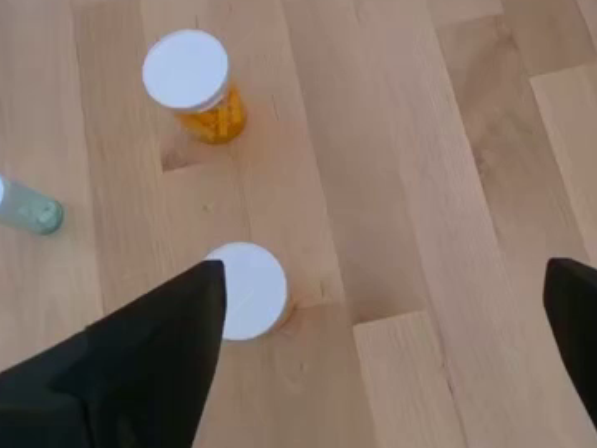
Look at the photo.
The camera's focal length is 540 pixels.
Work out how far the orange bottles at (188,75) is from the camera's viewpoint. (in centimetres) Leave out the unit.
=> 27.6
Looking at this photo, what's the depth of point (335,239)? (in centimetres) Leave out the unit.
=> 31.9
For this image, determine the depth of point (498,208). (in centimetres) Leave out the unit.
=> 31.2
Tell me how far it is between point (564,209) and point (375,244). (in centimetres) Leave out the unit.
=> 11.4
Estimate the real-world distance between point (335,239) and the orange bottles at (188,75). (in centimetres) Leave out the unit.
=> 12.4
Guess how far point (332,35) is from the lens. (in centimetres) Leave out the unit.
=> 34.7
how far away is point (332,35) from point (165,311)
(in centimetres) Leave out the unit.
=> 29.9
